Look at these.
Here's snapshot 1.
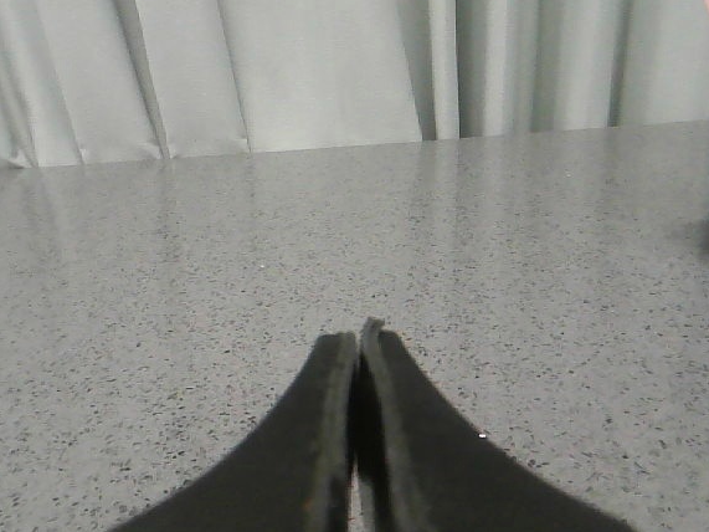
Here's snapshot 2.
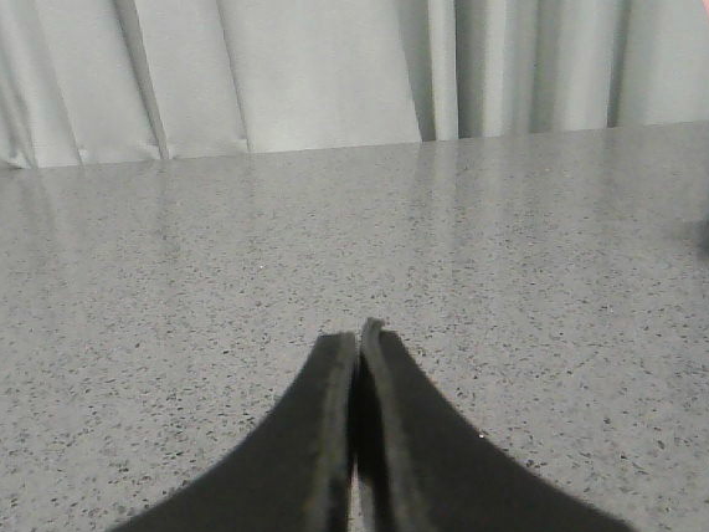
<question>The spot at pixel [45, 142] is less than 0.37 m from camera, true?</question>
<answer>No</answer>
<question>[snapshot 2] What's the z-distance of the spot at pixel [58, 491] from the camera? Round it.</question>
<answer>About 0.23 m</answer>
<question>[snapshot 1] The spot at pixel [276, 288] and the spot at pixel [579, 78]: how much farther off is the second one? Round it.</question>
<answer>About 0.31 m</answer>
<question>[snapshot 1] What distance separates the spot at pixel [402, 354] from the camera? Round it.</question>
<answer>About 0.11 m</answer>
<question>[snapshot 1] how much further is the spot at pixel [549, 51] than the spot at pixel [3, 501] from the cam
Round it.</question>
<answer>About 0.47 m</answer>
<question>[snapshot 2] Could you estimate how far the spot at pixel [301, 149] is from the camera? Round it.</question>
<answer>About 0.69 m</answer>
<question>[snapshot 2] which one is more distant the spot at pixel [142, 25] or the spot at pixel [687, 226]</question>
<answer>The spot at pixel [142, 25]</answer>
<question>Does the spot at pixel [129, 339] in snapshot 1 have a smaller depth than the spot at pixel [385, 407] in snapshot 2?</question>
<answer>No</answer>
